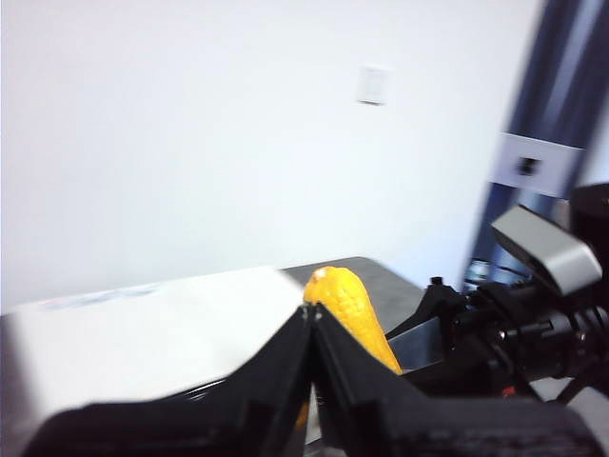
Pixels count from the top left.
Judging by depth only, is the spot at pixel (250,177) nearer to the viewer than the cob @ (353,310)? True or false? False
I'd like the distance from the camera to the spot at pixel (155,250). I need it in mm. The depth of the spot at pixel (155,250) is 878 mm.
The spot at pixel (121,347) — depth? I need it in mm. Along the camera's viewing axis, the spot at pixel (121,347) is 440 mm out.
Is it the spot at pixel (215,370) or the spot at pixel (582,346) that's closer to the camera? Comparing how far the spot at pixel (215,370) and the spot at pixel (582,346) are from the camera, the nearer is the spot at pixel (582,346).
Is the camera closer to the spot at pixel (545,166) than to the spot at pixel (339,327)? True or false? False
